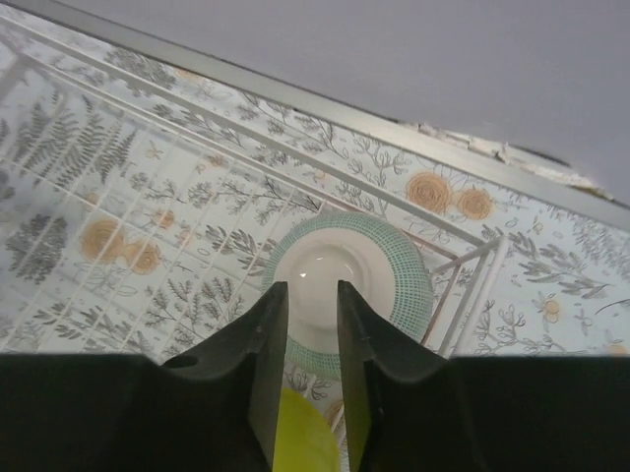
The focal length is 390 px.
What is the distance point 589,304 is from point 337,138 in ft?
0.833

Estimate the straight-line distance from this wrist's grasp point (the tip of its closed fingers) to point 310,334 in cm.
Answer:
7.0

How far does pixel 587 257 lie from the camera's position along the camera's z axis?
32.1 cm

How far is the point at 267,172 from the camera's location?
1.145ft

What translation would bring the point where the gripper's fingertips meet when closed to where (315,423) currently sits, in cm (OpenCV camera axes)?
(0.1, 9.7, 9.4)

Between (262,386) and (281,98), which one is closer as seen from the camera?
(262,386)

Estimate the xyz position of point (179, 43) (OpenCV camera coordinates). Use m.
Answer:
(-0.139, -0.202, 0.393)

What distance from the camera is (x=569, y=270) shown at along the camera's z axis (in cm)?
31.9

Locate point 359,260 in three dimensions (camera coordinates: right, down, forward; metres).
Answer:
(0.025, 0.011, 0.218)

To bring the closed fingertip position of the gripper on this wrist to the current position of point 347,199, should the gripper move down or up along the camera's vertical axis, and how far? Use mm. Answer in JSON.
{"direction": "up", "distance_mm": 55}

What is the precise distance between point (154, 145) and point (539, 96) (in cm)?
32.8

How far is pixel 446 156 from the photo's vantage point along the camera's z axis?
356 millimetres

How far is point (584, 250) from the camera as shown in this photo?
0.322 m

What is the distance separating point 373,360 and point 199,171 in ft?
1.029

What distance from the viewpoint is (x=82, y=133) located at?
36.6 cm

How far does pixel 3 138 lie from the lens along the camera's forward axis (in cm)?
36.8

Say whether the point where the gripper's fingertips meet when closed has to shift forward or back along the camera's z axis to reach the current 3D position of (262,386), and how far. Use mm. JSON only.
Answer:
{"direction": "back", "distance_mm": 80}

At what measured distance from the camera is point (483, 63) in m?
0.275

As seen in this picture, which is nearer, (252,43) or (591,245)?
(591,245)

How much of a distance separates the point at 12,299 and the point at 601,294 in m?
0.501

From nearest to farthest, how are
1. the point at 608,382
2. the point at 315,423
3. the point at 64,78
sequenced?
the point at 608,382 → the point at 315,423 → the point at 64,78

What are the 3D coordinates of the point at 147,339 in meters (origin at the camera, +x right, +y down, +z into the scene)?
(-0.141, 0.083, 0.322)

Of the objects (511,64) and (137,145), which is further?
(137,145)

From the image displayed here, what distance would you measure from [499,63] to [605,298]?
0.208 m

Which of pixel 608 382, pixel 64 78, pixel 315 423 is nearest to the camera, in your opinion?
pixel 608 382

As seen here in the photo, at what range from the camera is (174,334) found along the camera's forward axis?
322mm

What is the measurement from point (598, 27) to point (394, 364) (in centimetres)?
25.3
